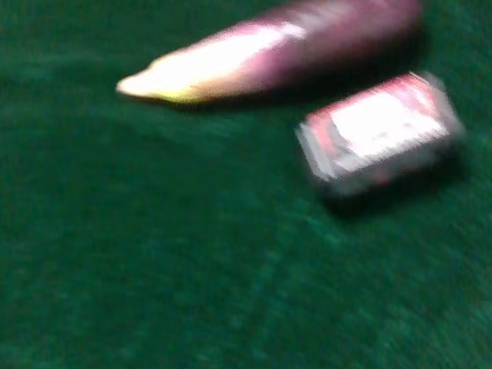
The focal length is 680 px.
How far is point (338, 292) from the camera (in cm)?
39.7
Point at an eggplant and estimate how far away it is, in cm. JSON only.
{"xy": [340, 25], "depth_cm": 37.5}
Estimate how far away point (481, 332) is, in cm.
39.4
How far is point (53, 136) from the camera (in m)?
0.409
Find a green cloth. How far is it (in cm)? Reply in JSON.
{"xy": [185, 320], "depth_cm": 39.5}
